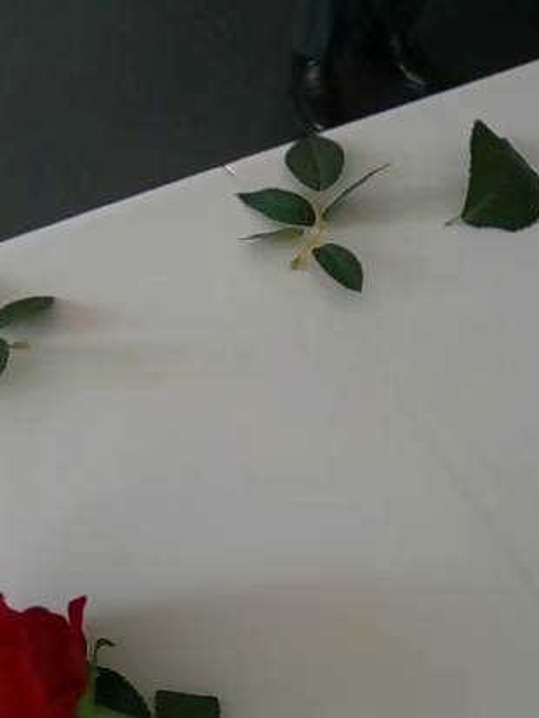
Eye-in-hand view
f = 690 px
Between point column 9, row 223 and point column 279, row 571, the nearer to the camera turns out to be point column 279, row 571.
Given point column 75, row 534 and point column 39, row 115, the farther one from the lens is point column 39, row 115.
The distance from the camera to point column 202, row 44 minus the distance to point column 246, row 607 comes out to 139.8 centimetres.
